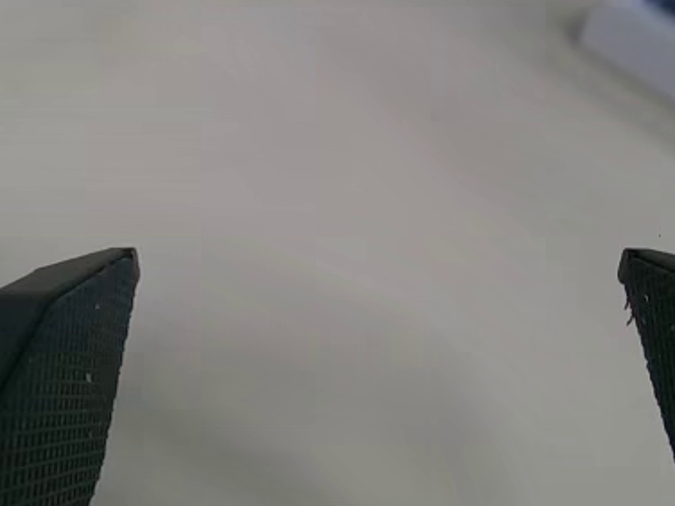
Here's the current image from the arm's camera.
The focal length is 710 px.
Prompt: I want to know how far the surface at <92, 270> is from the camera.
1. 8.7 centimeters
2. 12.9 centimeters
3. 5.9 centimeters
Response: 1.

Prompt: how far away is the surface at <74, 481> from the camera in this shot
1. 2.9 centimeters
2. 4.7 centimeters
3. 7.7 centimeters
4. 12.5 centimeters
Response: 3.

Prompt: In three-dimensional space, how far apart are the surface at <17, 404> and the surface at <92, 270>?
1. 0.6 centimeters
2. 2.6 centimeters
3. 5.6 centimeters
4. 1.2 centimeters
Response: 2.

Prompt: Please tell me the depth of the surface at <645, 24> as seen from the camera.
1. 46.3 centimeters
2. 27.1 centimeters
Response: 2.

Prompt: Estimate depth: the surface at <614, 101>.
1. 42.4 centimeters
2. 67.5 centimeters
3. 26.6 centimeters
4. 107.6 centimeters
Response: 3.

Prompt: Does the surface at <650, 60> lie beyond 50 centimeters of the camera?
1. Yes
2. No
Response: 2.

